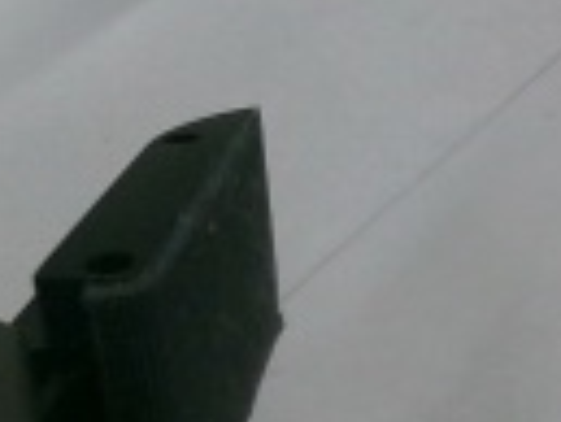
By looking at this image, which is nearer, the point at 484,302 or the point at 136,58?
the point at 484,302

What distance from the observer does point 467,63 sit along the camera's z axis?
0.197 meters

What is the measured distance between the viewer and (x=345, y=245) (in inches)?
6.99

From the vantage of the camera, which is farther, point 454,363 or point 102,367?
point 454,363

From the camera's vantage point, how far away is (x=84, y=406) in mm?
83

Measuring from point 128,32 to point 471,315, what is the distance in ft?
0.305

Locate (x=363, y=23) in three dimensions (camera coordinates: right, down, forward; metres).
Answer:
(0.018, -0.040, 0.204)

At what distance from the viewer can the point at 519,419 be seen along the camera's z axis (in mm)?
158

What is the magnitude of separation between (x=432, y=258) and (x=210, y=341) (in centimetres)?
8.9

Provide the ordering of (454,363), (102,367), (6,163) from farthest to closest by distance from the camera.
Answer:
(6,163), (454,363), (102,367)

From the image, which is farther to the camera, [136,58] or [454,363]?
[136,58]

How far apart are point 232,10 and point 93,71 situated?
0.031m

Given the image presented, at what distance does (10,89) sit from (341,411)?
0.093 metres

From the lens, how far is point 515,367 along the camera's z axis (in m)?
0.163

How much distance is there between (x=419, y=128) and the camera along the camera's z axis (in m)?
0.190

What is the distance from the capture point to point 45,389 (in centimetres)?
8.3

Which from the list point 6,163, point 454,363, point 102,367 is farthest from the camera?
point 6,163

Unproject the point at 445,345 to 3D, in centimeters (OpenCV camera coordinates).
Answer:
(3.0, 2.4, 16.6)

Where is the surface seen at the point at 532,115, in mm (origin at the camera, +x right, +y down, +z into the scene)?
(52, -20, 190)

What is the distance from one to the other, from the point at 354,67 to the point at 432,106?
0.061ft

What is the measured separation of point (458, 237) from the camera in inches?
6.97

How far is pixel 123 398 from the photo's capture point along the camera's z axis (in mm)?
83
